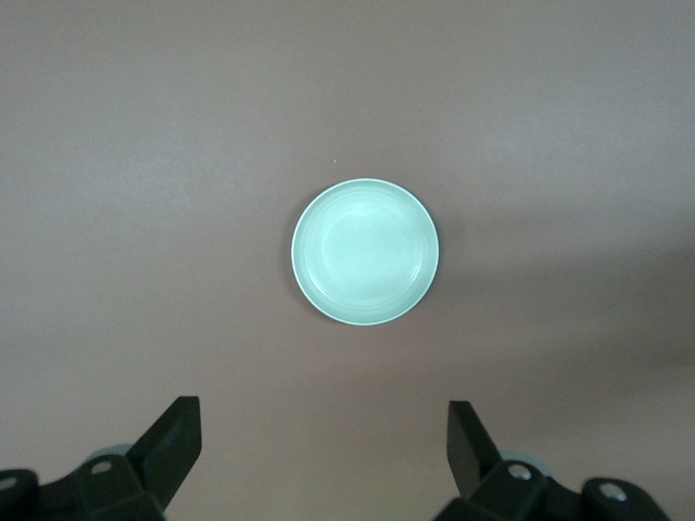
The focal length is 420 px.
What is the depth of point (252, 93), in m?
0.500
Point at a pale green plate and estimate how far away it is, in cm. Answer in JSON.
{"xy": [365, 246], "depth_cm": 53.3}
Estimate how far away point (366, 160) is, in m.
0.516
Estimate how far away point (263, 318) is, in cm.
54.8
